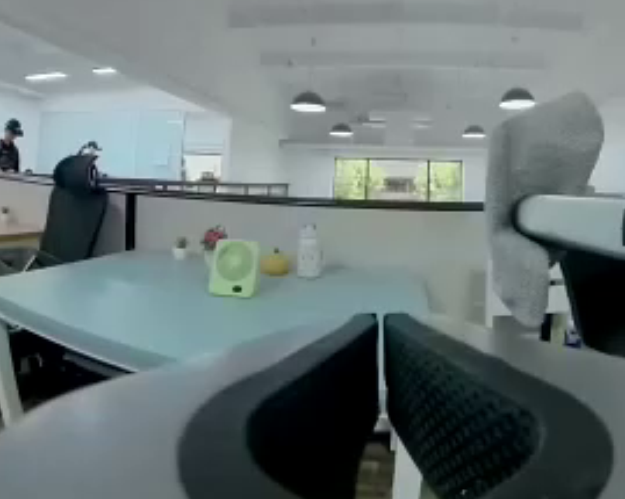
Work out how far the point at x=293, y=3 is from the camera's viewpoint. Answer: 412.6 cm
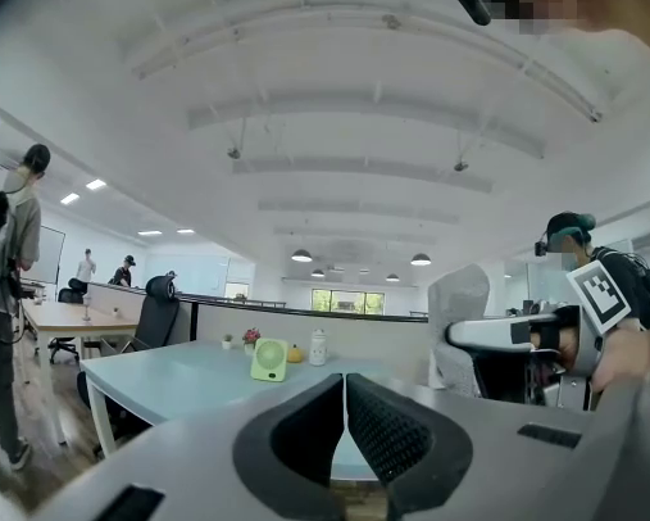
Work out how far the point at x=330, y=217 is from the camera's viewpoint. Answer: 521.6 cm
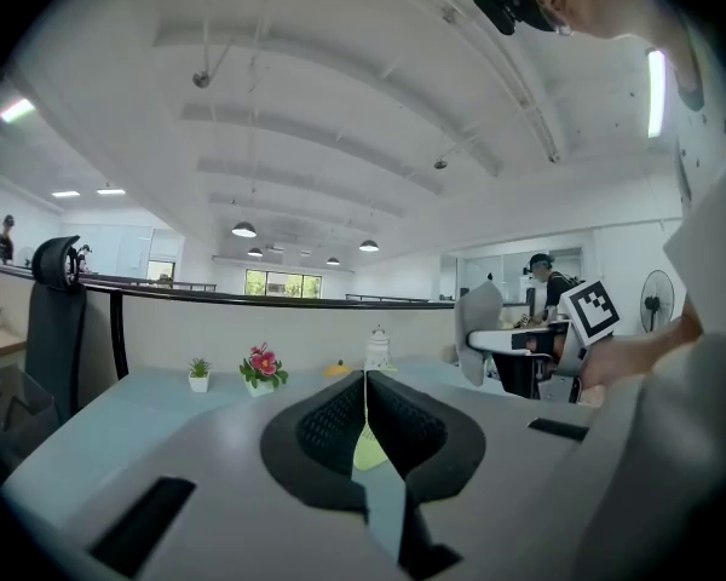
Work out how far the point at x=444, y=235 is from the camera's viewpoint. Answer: 424.3 cm
